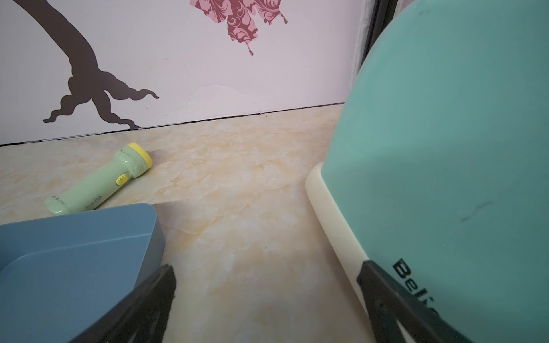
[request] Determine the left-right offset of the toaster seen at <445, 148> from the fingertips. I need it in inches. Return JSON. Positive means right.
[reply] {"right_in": 3.3}
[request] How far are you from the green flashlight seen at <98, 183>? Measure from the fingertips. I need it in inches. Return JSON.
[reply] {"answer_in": 11.5}
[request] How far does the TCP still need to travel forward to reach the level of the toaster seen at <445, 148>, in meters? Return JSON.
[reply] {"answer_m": 0.023}
